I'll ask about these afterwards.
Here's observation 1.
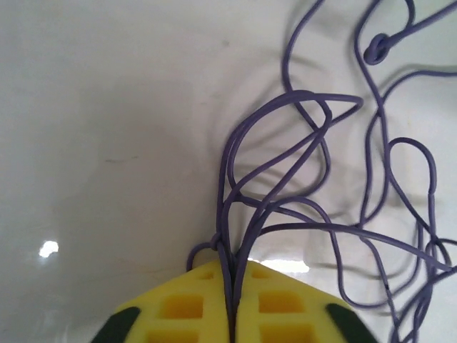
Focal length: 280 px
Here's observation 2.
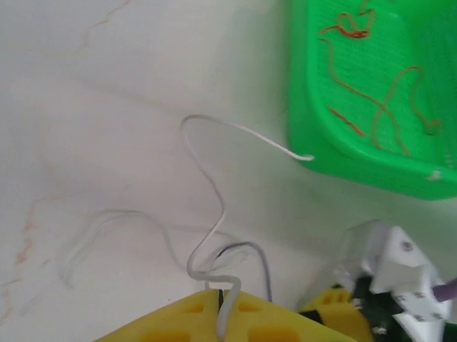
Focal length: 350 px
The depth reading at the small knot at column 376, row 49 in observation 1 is 0.10 meters.
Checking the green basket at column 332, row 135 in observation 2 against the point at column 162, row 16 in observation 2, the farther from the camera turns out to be the point at column 162, row 16 in observation 2.
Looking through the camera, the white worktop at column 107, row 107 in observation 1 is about 0.08 meters away.
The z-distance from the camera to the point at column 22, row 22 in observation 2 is 0.32 meters.
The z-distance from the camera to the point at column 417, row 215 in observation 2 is 0.39 meters.
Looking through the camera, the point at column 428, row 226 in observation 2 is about 0.39 meters away.
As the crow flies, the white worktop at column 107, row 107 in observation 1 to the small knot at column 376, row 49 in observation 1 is 0.09 meters.
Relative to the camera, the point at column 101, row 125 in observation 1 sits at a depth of 0.08 meters.
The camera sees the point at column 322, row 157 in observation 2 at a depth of 0.32 meters.
